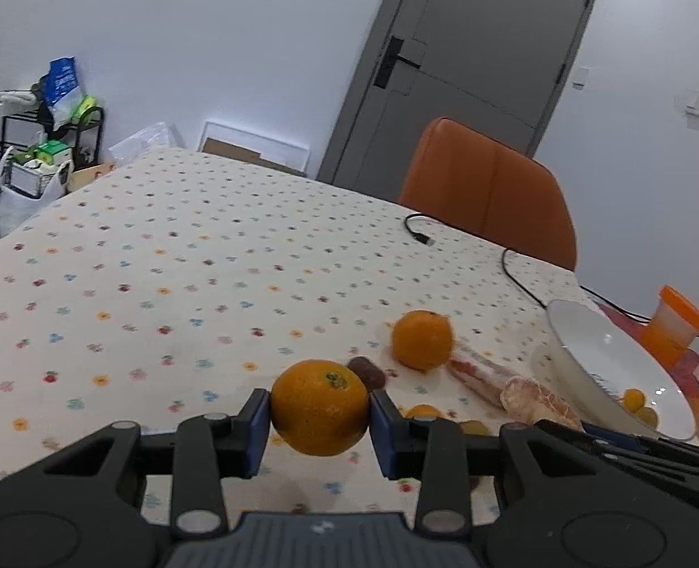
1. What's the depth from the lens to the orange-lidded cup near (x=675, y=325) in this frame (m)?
0.475 metres
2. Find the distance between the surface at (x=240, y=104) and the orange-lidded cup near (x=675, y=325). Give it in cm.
165.9 centimetres
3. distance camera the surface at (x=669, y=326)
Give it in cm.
48.4 centimetres
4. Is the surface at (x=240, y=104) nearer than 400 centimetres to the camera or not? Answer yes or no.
yes
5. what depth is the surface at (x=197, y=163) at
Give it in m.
0.479 metres
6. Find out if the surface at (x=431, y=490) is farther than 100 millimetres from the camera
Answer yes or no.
no
